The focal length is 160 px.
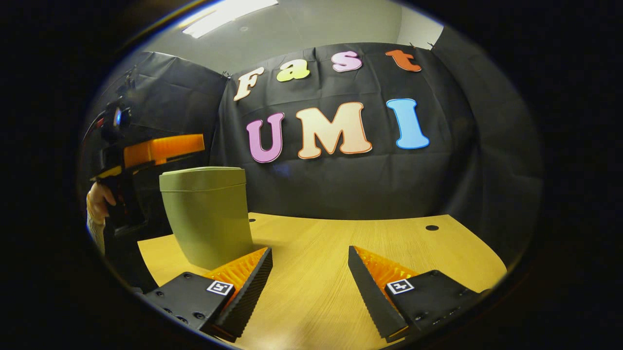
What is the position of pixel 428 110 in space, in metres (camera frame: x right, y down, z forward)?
(0.602, -0.405, 0.551)

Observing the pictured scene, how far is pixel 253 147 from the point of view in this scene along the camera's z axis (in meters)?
0.942

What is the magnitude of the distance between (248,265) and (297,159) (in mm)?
757

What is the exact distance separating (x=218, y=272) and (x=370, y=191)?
713mm

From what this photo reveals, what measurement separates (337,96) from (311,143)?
33.7 cm

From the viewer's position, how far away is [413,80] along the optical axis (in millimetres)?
552

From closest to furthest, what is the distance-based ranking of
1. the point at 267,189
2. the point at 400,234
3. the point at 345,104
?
the point at 400,234 < the point at 345,104 < the point at 267,189

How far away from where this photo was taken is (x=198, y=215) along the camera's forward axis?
259 mm

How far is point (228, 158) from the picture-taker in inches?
41.01

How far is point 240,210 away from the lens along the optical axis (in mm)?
373

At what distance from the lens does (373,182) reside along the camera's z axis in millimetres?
693

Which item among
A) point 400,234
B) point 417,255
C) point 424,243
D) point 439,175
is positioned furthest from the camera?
point 439,175

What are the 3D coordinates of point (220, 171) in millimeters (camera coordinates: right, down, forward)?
(-200, -19, 297)

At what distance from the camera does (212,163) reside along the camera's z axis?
1.015 m

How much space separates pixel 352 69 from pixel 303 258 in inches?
42.41

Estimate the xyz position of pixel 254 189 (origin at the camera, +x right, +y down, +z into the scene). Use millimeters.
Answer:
(-373, 73, 961)

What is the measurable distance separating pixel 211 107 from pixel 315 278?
141.9cm

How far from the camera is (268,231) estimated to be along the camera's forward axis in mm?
619

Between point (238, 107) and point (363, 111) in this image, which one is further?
point (238, 107)

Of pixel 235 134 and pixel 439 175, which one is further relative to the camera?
pixel 235 134

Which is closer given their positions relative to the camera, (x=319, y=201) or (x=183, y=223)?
(x=183, y=223)

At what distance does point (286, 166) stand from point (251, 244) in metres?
0.544

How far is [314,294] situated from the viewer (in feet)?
0.764
